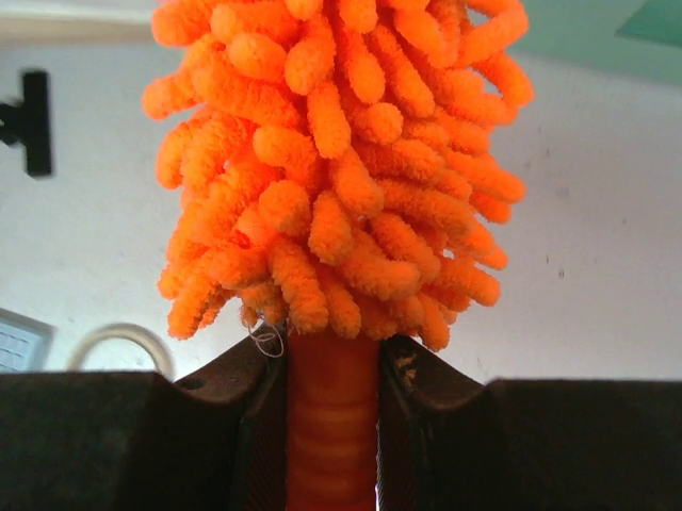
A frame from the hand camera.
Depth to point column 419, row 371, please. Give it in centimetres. About 8.5 centimetres from the camera.
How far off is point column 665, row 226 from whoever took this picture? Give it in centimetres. 36.5 centimetres or so.
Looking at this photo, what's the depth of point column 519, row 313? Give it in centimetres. Its depth is about 36.5 centimetres.
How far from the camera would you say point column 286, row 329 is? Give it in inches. 4.3 inches, roughly.
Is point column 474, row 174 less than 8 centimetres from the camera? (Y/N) N.
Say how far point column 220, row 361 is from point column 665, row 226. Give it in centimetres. I get 41.8 centimetres.
